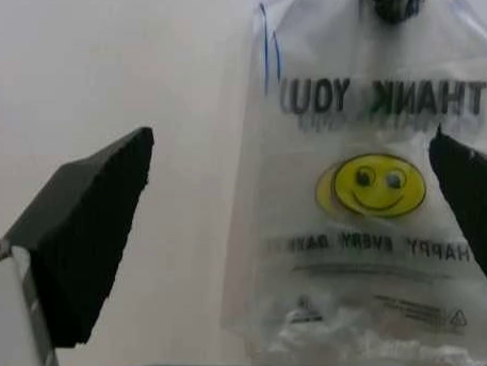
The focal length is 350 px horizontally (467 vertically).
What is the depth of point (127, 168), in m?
0.105
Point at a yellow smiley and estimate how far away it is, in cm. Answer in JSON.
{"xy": [377, 186], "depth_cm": 42.7}
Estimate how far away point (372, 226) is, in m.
0.433
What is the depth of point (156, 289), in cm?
43.9
